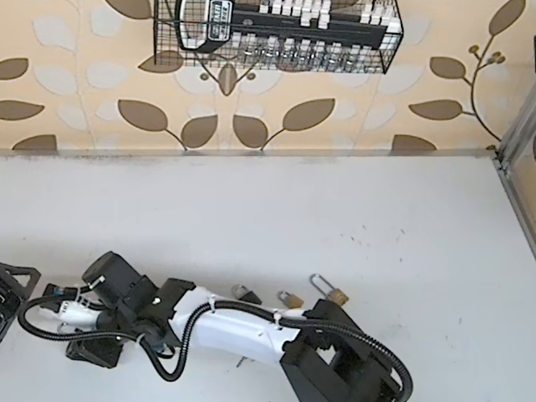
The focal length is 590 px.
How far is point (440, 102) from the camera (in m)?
1.162
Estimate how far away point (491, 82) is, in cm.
112.1
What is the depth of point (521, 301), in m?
1.008
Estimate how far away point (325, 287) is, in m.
1.025
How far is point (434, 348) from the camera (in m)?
0.949
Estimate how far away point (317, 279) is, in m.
1.029
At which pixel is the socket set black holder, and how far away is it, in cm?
(296, 23), 83.9 cm
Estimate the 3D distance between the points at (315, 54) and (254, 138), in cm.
35.5
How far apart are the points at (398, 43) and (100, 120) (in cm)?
60.4
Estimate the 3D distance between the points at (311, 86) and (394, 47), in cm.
28.2
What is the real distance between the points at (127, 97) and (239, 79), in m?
0.221
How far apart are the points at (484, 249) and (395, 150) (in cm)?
28.9
